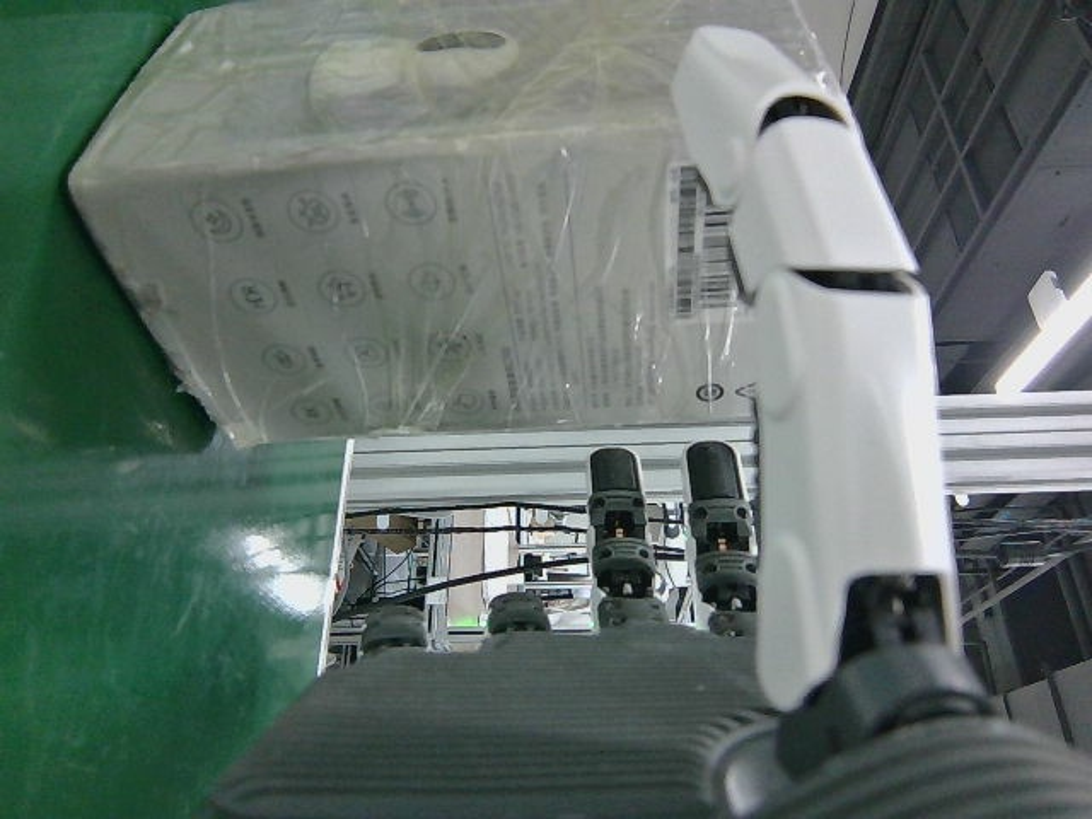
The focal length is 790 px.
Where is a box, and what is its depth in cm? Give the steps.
Position in the image: (377, 217)
Opposite edges: (89, 228), (711, 210)
Size in pixels = √((711 - 89)² + (228 - 210)²) = 622 px
Actual size ≈ 13.0 cm
Distance = focal length · actual size / size in pixels = 790 · 13.0 / 622 = 16.5 cm
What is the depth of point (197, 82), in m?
0.185
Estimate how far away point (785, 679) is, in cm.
8.3
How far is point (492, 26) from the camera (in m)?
0.197
